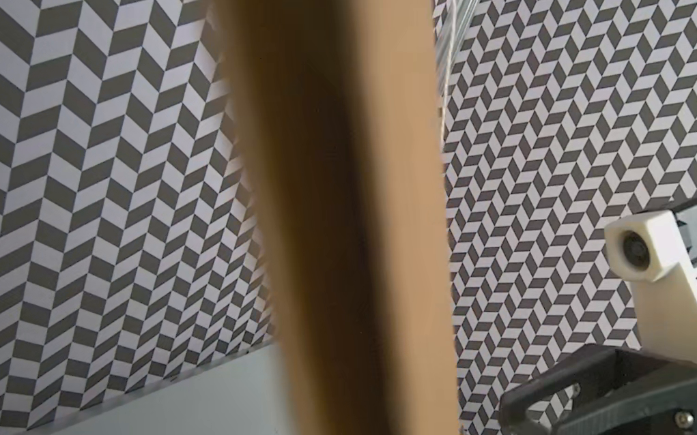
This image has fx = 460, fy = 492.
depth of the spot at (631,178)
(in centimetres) 62.5 cm
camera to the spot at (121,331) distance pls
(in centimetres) 59.8 cm
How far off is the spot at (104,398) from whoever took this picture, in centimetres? 62.0 cm
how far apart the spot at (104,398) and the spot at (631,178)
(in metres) 0.763 m
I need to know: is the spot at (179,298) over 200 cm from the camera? No
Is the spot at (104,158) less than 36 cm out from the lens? No
